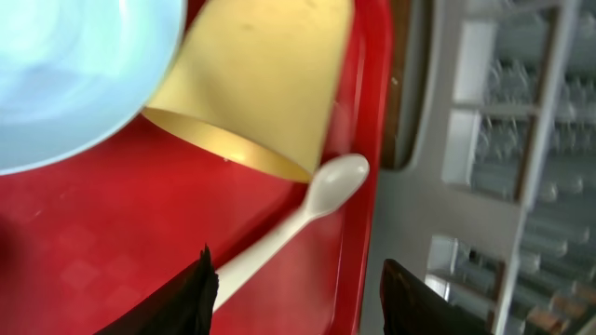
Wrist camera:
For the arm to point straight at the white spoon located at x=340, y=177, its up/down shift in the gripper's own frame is 20 mm down.
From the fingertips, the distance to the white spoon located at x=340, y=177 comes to 110 mm.
